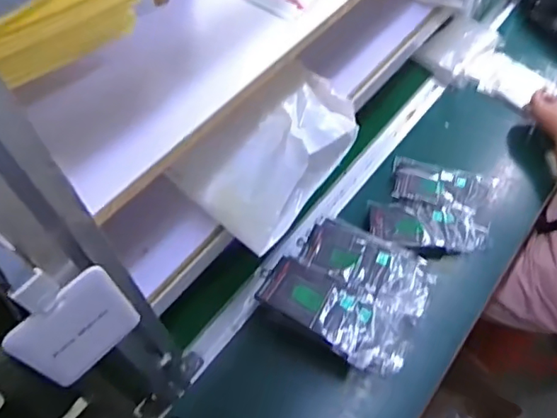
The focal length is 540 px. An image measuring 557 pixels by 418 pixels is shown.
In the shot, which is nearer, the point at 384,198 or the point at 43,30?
the point at 43,30

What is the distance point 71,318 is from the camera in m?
0.386

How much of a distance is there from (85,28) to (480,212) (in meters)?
0.737

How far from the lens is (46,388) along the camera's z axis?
74.4 centimetres

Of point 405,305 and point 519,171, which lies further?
point 519,171

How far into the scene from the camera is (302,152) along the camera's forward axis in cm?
62.0

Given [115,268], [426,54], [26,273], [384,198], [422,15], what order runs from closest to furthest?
[26,273] < [115,268] < [422,15] < [384,198] < [426,54]

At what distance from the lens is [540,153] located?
988 mm

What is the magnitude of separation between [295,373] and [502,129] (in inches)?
23.80

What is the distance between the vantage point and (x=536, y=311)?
41.80 inches

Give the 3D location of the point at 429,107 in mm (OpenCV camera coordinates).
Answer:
(317, -213, 1083)

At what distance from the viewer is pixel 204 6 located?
0.539m

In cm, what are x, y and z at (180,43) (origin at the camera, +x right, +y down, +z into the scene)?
(-9.1, -15.9, 52.2)

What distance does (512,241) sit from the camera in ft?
2.976

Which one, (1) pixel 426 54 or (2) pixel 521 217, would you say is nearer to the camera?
(2) pixel 521 217

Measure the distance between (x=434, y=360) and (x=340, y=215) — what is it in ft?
0.946

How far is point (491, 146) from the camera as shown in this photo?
99.5 centimetres

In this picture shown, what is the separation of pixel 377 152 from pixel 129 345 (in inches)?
24.86

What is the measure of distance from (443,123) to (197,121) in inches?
28.53

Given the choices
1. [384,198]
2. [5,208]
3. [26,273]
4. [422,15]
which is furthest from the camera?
[384,198]

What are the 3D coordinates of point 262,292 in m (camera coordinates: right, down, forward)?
(-0.018, 0.118, 0.798)

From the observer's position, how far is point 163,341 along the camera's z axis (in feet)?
1.881

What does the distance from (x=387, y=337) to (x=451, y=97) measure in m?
0.570
